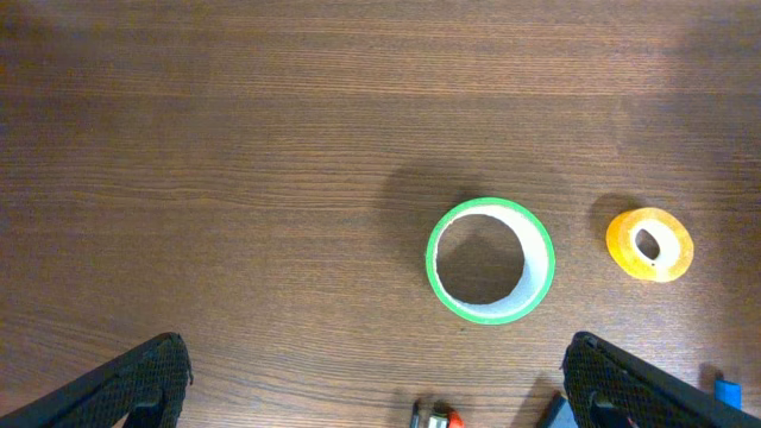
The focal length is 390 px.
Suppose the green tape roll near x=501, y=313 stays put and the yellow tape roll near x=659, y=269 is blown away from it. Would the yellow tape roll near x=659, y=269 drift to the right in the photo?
yes
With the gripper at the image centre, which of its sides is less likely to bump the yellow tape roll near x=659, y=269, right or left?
left
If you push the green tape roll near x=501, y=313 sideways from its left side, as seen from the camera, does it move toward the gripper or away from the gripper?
away from the gripper
